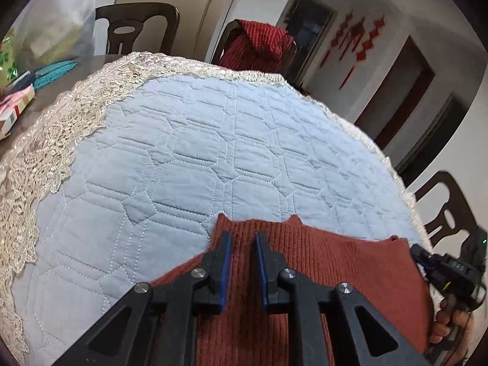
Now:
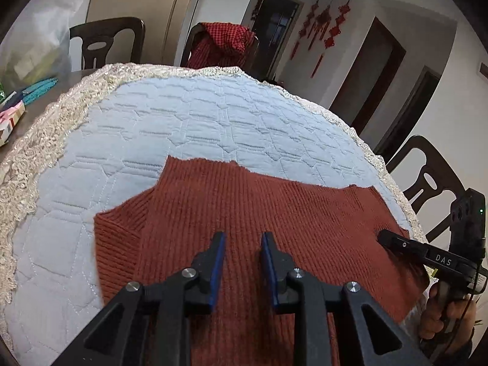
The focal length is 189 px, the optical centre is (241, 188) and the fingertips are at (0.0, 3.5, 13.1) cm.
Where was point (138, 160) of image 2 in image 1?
[174, 202]
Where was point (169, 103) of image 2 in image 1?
[209, 113]
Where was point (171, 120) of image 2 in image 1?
[214, 139]
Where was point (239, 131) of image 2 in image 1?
[293, 163]
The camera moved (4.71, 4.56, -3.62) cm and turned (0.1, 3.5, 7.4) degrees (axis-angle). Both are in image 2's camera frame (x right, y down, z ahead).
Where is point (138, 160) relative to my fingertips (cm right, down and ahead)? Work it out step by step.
Match in image 1: (174, 202)
Lens distortion: too large to triangulate
Depth ≈ 16.8 cm
Right of the camera ≈ -10.3 cm
Down from the camera ≈ -2.8 cm
From the fingertips = (right, down, depth) − fingertips = (-10.3, -2.8, 16.8) − (0.0, 3.5, 13.1) = (-10.3, -6.3, 3.7) cm
Between the fingers? no
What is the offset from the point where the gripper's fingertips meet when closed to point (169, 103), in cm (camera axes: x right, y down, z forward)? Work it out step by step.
Match in image 1: (209, 113)
Lens distortion: too large to triangulate
Depth ≈ 26.4 cm
Right of the camera ≈ -11.5 cm
Down from the camera ≈ -13.6 cm
From the fingertips = (right, down, depth) − fingertips = (-11.5, -13.6, 26.4) − (0.0, 3.5, 13.1) = (-11.5, -17.1, 13.3) cm
Between the fingers? no
